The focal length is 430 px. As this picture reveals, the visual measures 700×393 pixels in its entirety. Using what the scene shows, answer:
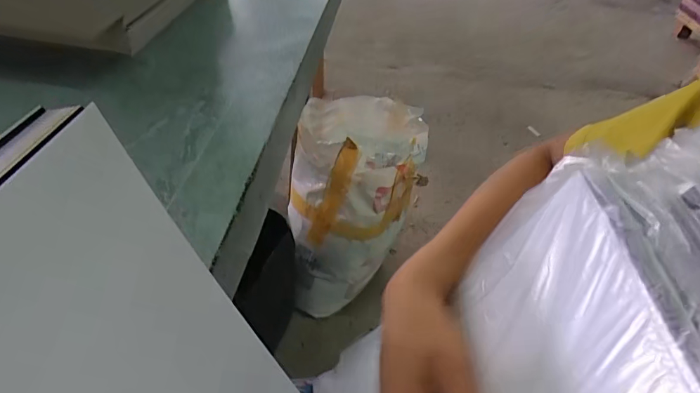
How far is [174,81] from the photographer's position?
0.630 metres

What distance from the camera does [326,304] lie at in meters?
1.275

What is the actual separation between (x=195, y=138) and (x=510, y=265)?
0.371 metres

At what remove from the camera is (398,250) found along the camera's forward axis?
1.547 metres

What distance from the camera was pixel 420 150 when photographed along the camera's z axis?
44.02 inches

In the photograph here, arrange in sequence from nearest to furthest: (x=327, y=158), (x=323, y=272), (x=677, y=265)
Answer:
(x=677, y=265)
(x=327, y=158)
(x=323, y=272)

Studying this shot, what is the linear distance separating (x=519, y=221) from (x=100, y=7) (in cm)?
55.4

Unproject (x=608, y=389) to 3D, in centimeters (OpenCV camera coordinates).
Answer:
(10.0, 7.5, 16.7)

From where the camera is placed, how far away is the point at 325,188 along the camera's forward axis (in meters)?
1.072

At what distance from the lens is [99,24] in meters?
0.553

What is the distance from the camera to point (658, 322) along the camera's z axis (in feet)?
0.533

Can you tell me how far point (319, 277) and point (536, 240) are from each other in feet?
3.355

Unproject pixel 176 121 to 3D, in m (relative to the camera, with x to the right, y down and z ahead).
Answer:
(-0.199, -0.087, 0.497)

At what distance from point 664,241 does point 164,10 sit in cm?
63.1

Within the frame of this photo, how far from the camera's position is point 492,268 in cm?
26.2

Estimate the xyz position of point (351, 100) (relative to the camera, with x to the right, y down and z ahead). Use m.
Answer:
(0.005, -0.265, 1.188)

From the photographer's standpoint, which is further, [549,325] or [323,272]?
[323,272]

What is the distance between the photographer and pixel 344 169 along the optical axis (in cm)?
101.8

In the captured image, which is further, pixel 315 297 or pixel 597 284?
pixel 315 297

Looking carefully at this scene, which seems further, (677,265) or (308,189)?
(308,189)

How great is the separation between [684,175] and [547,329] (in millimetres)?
97

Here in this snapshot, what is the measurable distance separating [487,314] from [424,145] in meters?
0.888

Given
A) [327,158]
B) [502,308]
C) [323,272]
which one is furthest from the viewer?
[323,272]
